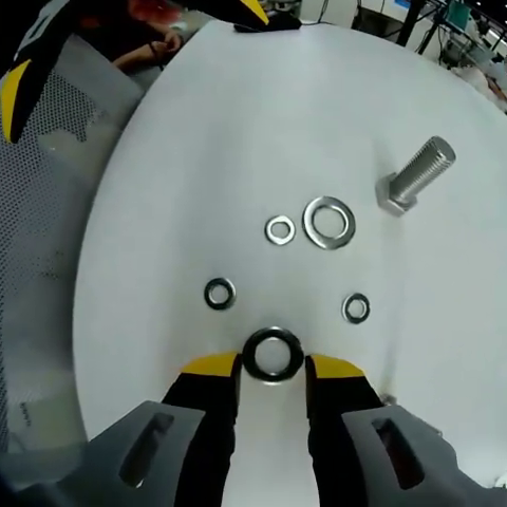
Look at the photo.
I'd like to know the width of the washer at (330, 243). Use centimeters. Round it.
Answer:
4
